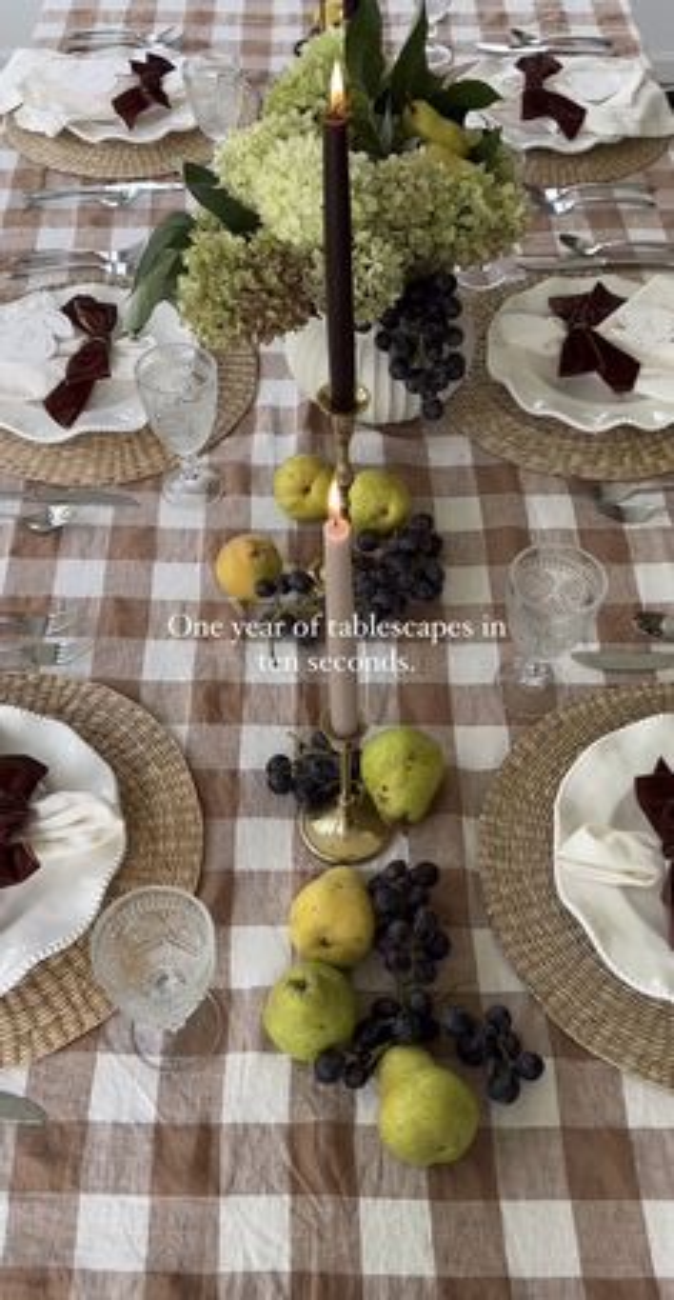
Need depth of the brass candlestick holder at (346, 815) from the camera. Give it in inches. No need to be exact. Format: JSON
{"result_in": 55}
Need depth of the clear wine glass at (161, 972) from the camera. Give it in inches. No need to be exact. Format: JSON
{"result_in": 51}
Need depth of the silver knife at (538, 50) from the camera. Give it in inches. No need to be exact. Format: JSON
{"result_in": 84}
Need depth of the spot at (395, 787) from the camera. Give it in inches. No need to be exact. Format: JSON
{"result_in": 55}
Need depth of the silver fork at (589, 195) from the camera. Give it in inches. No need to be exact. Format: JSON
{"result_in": 76}
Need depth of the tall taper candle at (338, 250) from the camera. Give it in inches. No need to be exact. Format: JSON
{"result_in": 45}
